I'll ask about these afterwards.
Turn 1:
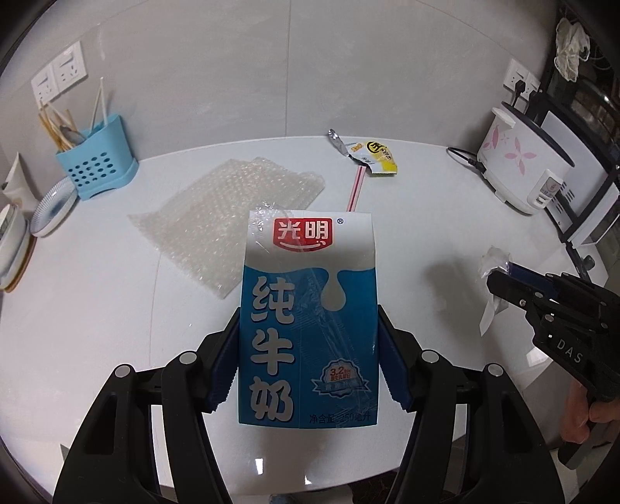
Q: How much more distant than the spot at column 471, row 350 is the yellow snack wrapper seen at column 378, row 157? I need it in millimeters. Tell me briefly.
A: About 158 millimetres further away.
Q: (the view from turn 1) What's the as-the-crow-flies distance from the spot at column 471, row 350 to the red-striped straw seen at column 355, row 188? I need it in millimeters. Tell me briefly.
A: ~293 millimetres
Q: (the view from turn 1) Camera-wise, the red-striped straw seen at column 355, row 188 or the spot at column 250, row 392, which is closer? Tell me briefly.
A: Pretty sure it's the spot at column 250, row 392.
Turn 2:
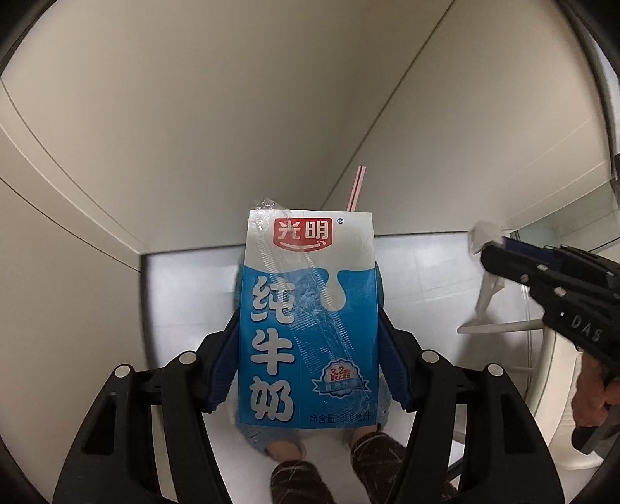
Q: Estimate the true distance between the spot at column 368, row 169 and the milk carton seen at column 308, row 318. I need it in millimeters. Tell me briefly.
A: Estimated: 283 millimetres.
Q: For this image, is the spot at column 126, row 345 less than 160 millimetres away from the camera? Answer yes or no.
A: no
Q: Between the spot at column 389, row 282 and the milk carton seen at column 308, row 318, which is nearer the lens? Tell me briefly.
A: The milk carton seen at column 308, row 318 is nearer.
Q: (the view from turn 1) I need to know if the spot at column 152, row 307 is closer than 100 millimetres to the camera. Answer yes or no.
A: no
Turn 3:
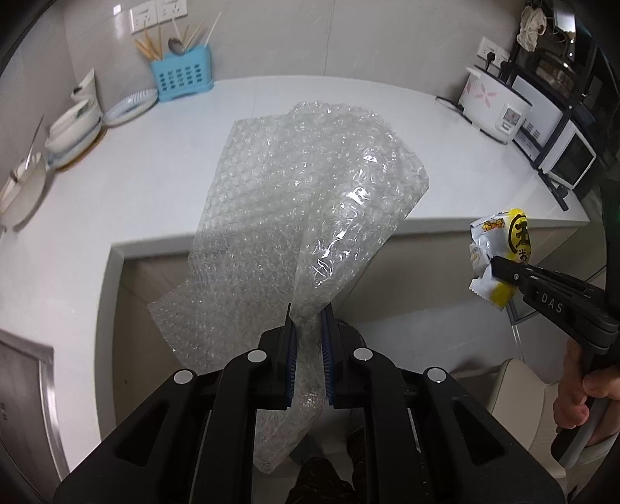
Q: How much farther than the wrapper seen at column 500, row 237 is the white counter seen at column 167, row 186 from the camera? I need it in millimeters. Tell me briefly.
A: Just about 129 millimetres.
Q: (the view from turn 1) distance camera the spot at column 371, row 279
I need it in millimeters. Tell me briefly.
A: It's roughly 107 millimetres from the lens.
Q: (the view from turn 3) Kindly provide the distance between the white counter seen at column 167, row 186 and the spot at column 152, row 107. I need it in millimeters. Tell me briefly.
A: ~390 millimetres
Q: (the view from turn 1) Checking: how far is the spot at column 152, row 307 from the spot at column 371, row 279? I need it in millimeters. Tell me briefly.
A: I'd say 255 millimetres.
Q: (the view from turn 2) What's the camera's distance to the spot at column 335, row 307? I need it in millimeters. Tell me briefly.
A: Approximately 103 millimetres.
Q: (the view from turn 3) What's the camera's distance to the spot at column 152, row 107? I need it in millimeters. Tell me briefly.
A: 445 millimetres.
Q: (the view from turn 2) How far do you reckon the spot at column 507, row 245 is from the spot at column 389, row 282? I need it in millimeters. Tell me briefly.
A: It's about 625 millimetres.
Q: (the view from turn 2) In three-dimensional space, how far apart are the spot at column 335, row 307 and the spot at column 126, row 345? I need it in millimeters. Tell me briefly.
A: About 502 millimetres.
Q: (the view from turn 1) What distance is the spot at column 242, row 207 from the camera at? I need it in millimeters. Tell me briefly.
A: Maybe 326 millimetres.
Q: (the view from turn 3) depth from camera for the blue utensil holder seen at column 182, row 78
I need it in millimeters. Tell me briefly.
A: Looks like 420 millimetres.
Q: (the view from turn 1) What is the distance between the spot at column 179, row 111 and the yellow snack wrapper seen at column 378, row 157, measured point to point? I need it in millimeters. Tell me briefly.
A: The distance is about 378 millimetres.
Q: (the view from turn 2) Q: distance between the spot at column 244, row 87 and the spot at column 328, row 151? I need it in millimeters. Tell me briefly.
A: Best guess: 138 millimetres.
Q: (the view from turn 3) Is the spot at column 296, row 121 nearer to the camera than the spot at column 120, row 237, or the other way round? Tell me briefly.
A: The spot at column 296, row 121, I think.
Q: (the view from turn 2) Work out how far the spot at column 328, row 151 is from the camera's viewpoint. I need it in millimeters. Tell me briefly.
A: Roughly 274 millimetres from the viewpoint.
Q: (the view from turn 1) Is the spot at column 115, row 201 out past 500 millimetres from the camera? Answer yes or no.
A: no
